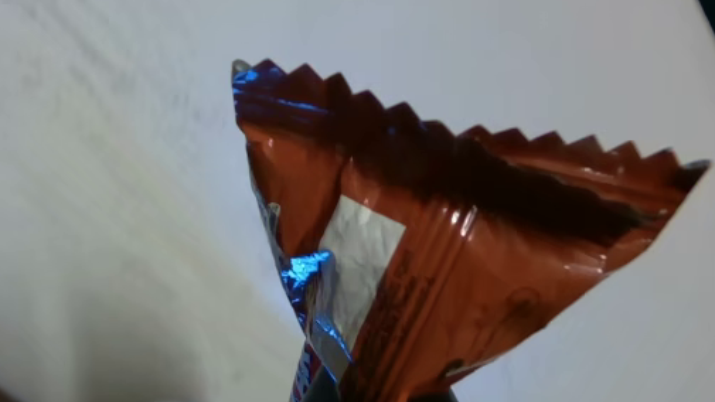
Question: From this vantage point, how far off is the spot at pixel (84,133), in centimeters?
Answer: 18.6

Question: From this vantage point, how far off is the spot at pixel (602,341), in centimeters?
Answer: 23.3

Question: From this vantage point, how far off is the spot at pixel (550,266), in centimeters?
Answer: 6.5

